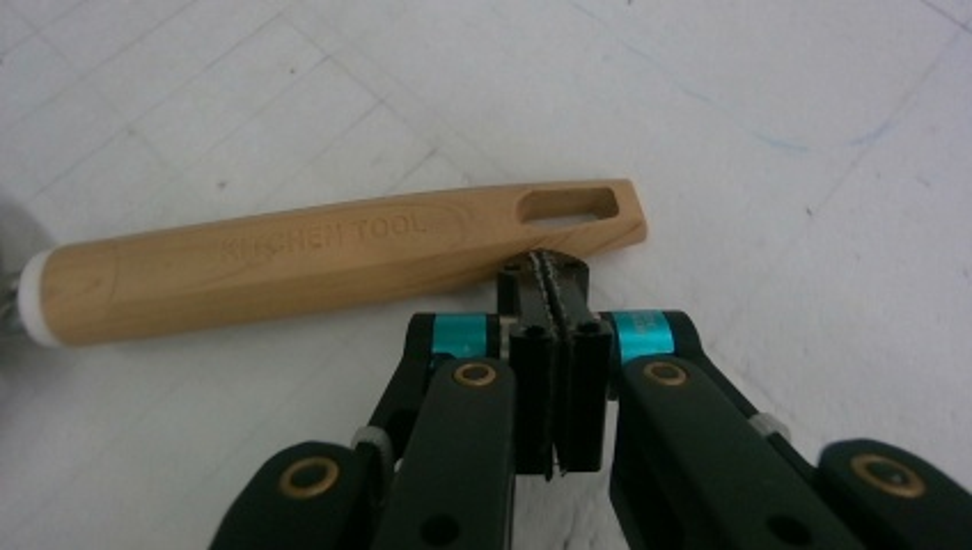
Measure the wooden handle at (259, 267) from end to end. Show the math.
Real span ~ 12.4 cm
Opposite edges: (37, 302), (639, 209)
Span in pixels = sqrt((639 - 37)**2 + (302 - 209)**2) = 609 px
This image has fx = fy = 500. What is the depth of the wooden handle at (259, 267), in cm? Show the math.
Distance from the camera = focal length * real span / span in pixels = 500 * 12.4 / 609 = 10.2 cm
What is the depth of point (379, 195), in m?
0.119
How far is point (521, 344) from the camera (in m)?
0.073
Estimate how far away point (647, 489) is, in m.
0.066
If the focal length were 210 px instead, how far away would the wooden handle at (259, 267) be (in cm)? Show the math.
Distance from the camera = focal length * real span / span in pixels = 210 * 12.4 / 609 = 4.3 cm
